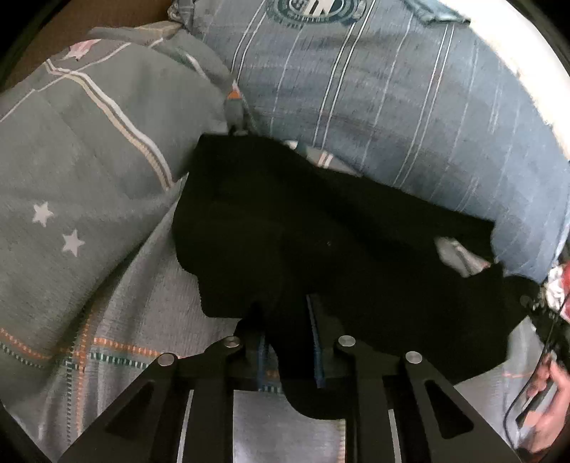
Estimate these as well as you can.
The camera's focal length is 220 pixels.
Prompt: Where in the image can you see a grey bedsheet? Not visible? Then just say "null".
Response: column 150, row 303

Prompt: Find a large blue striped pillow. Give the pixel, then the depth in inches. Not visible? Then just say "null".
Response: column 392, row 93, 11 inches

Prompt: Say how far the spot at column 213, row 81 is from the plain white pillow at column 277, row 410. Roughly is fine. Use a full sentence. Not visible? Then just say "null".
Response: null

